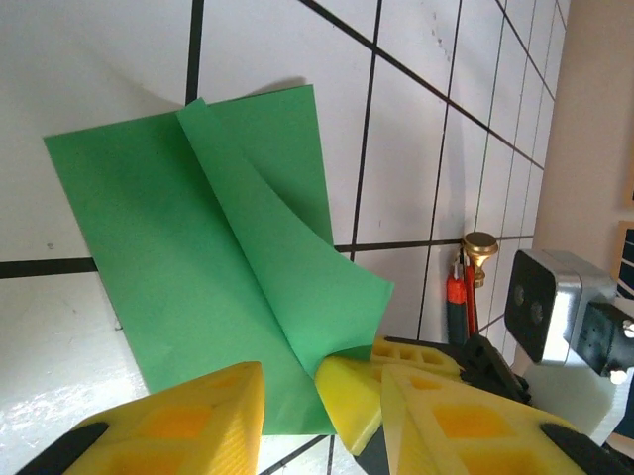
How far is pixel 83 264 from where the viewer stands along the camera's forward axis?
10.3 cm

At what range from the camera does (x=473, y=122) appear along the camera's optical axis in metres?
0.317

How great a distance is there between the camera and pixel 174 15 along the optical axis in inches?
4.42

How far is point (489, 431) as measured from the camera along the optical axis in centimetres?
7.1

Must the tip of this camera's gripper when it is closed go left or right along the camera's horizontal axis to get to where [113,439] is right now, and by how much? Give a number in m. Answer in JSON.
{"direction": "left", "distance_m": 0.032}

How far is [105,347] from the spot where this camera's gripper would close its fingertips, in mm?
63

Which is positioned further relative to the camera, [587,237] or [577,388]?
[587,237]

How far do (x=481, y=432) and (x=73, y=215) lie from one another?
4.17 inches

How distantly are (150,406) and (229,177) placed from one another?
0.256 feet

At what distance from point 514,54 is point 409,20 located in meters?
0.229

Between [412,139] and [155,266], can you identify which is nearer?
[155,266]

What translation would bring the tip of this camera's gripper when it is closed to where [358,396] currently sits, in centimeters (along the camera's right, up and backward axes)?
(1.6, -3.1, -6.9)

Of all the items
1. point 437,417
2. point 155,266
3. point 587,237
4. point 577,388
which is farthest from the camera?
point 587,237

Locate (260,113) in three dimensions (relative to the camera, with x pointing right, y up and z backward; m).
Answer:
(-0.020, 0.046, -0.141)

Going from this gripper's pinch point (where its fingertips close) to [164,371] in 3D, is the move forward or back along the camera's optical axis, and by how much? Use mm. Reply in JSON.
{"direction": "forward", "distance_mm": 33}

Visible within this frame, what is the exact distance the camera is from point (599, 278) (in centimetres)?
14.6

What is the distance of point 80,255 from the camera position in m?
0.102

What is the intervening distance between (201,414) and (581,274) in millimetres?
148

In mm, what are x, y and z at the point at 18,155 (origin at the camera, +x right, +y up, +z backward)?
(-68, 19, -89)

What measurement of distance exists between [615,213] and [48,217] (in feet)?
2.294

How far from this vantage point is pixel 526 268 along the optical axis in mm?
173

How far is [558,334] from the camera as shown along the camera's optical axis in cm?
15.2

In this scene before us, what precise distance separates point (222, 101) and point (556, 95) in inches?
26.17

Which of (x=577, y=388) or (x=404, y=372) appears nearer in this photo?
(x=404, y=372)

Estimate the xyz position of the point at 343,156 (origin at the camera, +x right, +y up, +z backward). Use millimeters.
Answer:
(13, 39, -186)

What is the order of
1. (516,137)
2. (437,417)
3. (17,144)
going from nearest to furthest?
(437,417)
(17,144)
(516,137)

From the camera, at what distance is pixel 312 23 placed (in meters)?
0.157
